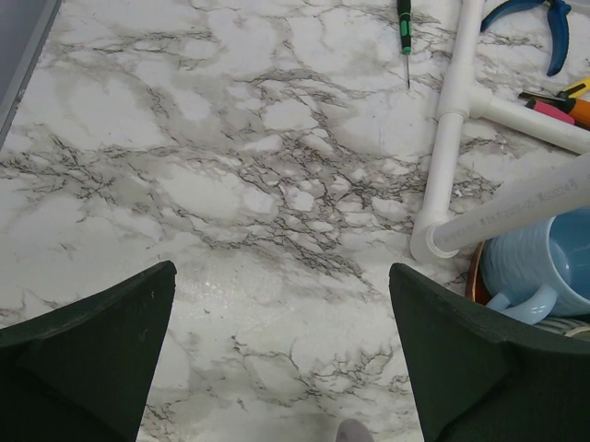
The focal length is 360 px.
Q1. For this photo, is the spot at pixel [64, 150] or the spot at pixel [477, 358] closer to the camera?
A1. The spot at pixel [477, 358]

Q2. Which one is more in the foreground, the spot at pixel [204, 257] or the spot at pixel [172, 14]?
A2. The spot at pixel [204, 257]

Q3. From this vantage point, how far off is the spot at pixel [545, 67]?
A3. 46.1 centimeters

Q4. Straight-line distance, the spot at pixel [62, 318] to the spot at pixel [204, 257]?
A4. 25.2 centimeters

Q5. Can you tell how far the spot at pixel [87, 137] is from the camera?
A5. 35.5 centimeters

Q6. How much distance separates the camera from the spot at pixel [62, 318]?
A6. 8.8 centimeters

